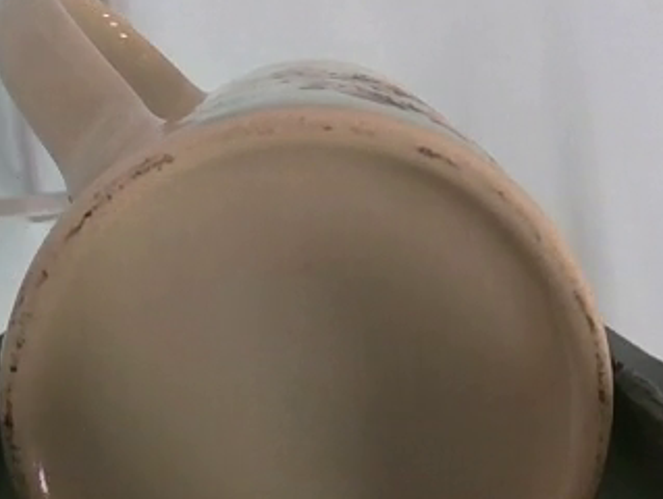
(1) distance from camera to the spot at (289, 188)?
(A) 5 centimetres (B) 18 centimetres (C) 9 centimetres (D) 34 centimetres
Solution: (C) 9 centimetres
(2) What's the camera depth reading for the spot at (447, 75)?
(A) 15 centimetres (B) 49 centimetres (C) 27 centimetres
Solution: (B) 49 centimetres
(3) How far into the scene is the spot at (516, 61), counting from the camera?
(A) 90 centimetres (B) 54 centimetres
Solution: (B) 54 centimetres
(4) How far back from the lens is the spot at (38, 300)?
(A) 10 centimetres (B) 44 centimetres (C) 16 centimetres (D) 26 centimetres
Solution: (A) 10 centimetres
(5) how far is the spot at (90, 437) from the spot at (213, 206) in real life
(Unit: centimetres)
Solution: 3 centimetres
